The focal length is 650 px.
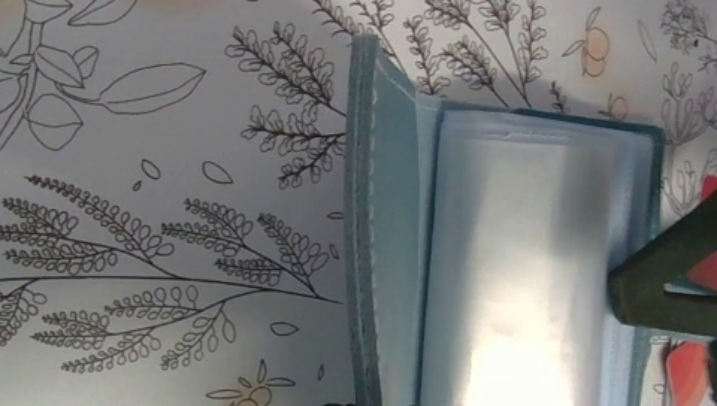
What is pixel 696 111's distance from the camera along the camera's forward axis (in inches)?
8.07

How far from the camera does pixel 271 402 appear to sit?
142 millimetres

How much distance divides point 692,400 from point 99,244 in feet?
0.64

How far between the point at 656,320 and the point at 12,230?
0.16 metres

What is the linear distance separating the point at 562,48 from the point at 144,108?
111 mm

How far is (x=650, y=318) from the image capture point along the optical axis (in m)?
0.17

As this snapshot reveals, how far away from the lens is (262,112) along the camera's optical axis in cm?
13.5

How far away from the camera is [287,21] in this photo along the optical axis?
136 millimetres

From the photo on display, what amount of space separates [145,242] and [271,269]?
2.7cm

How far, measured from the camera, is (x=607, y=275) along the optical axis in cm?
17.3

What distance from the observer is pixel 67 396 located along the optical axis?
0.398 ft

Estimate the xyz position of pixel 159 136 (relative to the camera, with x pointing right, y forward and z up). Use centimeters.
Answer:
(-3.9, 12.5, 1.3)

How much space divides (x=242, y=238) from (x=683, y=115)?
0.15 metres

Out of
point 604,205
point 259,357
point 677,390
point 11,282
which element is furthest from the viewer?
point 677,390

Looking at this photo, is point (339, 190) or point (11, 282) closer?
point (11, 282)

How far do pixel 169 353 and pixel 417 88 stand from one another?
0.264 ft

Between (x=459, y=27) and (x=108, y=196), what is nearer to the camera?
(x=108, y=196)

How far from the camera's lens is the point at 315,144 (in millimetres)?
142

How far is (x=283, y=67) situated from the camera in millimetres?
136

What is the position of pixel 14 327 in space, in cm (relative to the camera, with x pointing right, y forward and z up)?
(-6.2, 11.6, -2.2)

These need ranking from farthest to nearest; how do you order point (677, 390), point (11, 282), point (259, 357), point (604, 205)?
point (677, 390)
point (604, 205)
point (259, 357)
point (11, 282)

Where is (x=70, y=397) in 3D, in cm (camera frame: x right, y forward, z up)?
(-5.4, 12.1, -3.7)

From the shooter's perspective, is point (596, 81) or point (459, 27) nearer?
point (459, 27)
